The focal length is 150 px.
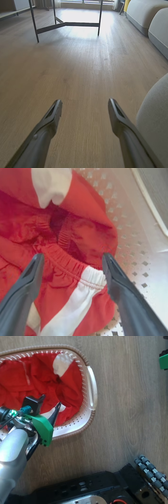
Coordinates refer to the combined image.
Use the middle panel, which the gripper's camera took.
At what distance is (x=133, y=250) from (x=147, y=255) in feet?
0.056

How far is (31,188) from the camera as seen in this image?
0.421 ft

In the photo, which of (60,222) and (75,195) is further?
(60,222)

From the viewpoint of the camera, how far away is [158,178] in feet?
1.246

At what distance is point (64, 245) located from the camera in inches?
6.26

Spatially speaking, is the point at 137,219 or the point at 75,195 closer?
the point at 75,195

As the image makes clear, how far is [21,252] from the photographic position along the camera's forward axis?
0.499 feet

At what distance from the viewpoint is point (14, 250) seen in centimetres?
14.9

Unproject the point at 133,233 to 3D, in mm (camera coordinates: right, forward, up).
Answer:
(57, 169, 22)

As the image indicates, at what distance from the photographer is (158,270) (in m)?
0.158

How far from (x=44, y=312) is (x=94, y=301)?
0.051 meters

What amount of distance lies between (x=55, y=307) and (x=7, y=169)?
0.140m

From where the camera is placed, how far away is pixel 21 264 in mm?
151

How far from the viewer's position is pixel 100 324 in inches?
5.98

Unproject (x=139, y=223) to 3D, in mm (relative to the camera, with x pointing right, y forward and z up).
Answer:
(60, 158, 31)

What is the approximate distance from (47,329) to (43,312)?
0.016 m

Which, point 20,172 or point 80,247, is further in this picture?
point 80,247

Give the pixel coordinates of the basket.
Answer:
[156,278]
